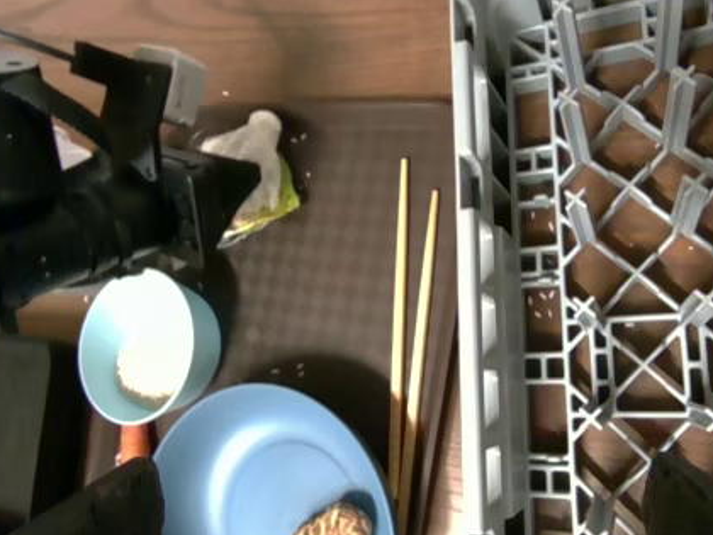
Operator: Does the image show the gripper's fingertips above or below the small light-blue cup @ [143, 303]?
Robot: below
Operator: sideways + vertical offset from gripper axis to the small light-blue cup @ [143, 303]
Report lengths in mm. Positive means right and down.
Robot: [-216, 116]
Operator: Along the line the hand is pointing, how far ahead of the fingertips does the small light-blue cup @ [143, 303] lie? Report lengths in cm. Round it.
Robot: 33
